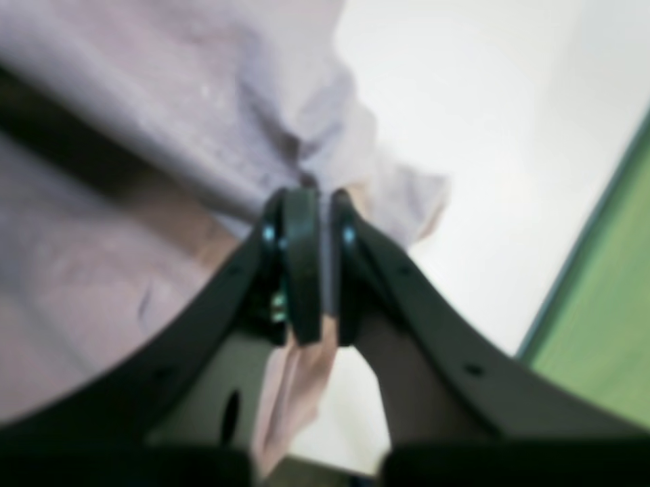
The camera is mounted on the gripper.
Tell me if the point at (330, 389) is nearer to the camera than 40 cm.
Yep.
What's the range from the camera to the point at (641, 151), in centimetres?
Roughly 26.7 cm.
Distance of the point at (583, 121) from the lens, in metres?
Roughly 0.243 m.
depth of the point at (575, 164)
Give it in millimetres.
Roughly 247 mm.
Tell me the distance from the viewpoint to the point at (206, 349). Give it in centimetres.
Roughly 6.2 cm.
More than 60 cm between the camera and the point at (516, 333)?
Nope.
